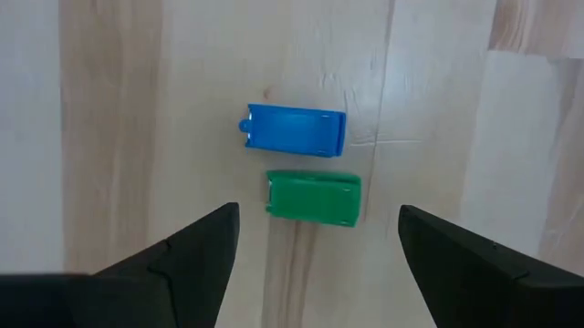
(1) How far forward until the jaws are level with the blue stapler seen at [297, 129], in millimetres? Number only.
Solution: 12
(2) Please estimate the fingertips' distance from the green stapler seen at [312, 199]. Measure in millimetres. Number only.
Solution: 7
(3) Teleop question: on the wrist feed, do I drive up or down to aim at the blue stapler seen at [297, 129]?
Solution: up
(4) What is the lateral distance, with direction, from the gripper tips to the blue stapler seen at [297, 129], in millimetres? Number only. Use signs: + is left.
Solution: 9
